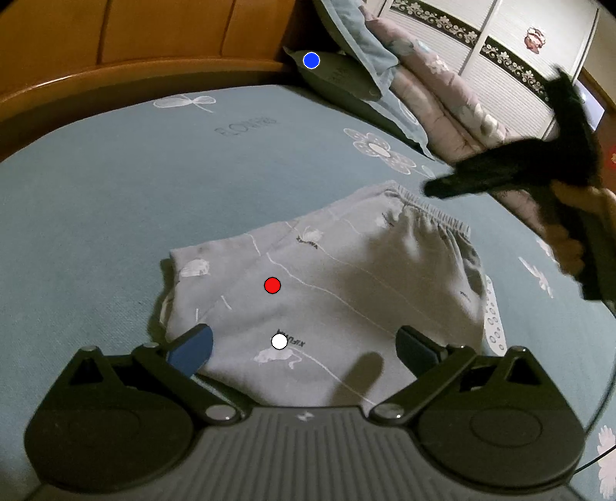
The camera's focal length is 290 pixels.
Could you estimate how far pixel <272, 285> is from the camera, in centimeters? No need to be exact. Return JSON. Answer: {"result_cm": 18}
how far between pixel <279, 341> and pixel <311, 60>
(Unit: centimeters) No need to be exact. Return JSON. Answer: {"result_cm": 70}
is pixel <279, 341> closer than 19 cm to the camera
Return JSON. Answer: {"result": true}
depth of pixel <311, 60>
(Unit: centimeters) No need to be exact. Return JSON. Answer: {"result_cm": 60}
